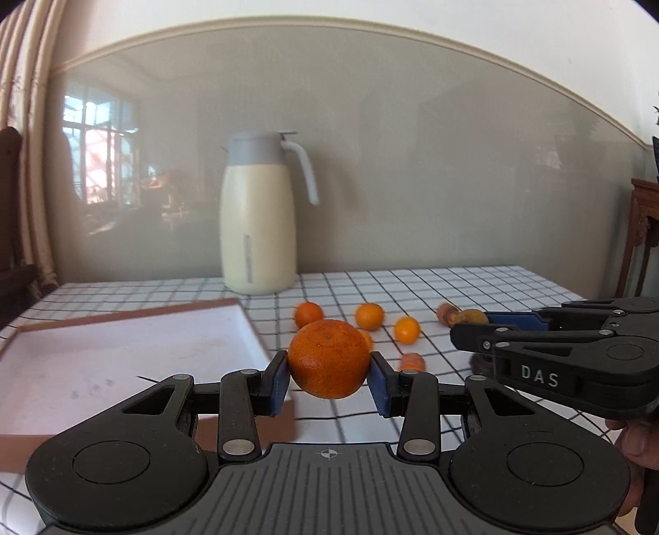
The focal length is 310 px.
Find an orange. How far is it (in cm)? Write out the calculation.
Location: (330, 359)
Edge pixels: (290, 345), (369, 362)
Size in the image = sqrt((369 - 290)^2 + (362 - 345)^2) = 81 px
Real size: about 3.6 cm
Depth = focal length * real size / size in the image = 310 * 3.6 / 81 = 13.8 cm
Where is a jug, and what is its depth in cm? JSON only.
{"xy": [258, 214], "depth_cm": 47.6}
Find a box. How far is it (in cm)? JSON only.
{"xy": [124, 362], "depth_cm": 29.9}
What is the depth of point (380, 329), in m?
0.411
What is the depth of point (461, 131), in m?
0.618
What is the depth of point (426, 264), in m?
0.706
